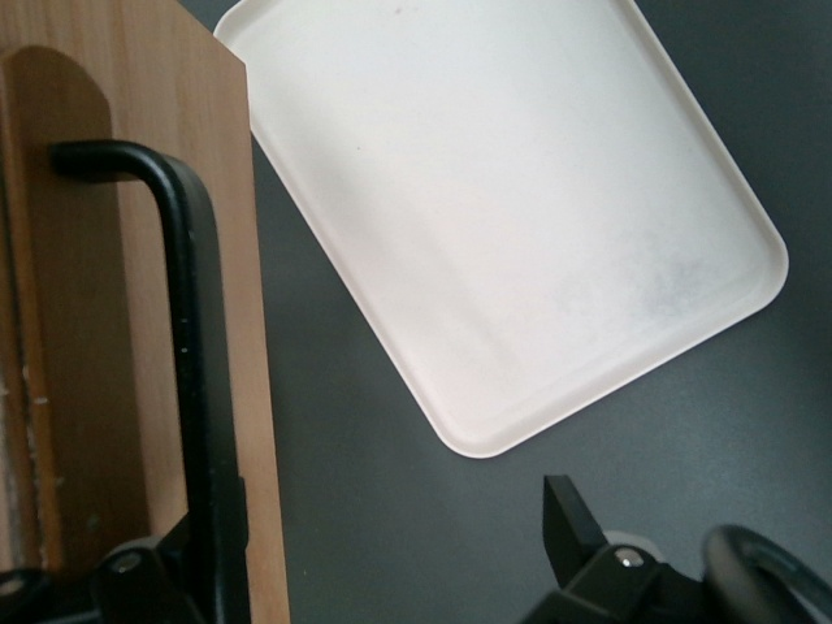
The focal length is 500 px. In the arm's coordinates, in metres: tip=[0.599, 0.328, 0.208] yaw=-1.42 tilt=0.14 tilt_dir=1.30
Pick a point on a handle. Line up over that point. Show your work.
Handle: pixel (196, 325)
Spot straight below the gripper: (449, 362)
Offset right in the picture ≈ -0.032 m
Offset up in the picture ≈ 0.053 m
Picture right, in the arm's axes = (cos(yaw), sin(yaw)) = (cos(-1.42), sin(-1.42)) = (0.150, -0.989)
Picture up, in the arm's axes = (-sin(yaw), cos(yaw)) = (0.989, 0.150)
Move = offset right × picture right + offset up × picture up = -0.032 × (0.150, -0.989) + 0.053 × (0.989, 0.150) = (0.048, 0.040) m
New position = tip + move = (0.599, 0.328) + (0.048, 0.040) = (0.647, 0.368) m
Distance to move = √(0.048² + 0.040²) = 0.062 m
Lined up before moving (within 0.02 m)? 0.062 ≥ 0.02, so no
